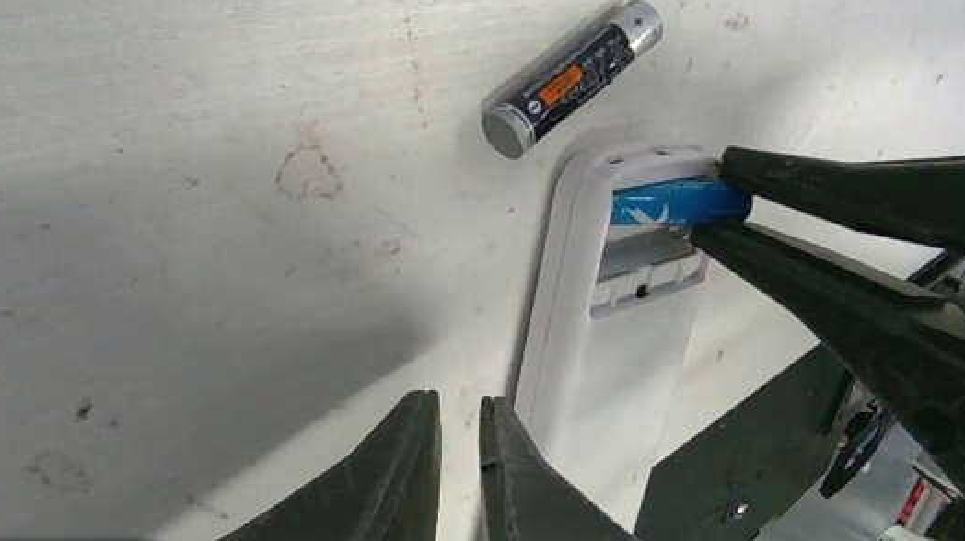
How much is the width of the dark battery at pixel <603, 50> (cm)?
Roughly 1.1 centimetres
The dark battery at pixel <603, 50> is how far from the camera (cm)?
Roughly 15.0 centimetres
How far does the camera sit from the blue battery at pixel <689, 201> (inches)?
Roughly 7.1 inches
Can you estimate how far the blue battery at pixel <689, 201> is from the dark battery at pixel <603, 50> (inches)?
Roughly 1.8 inches
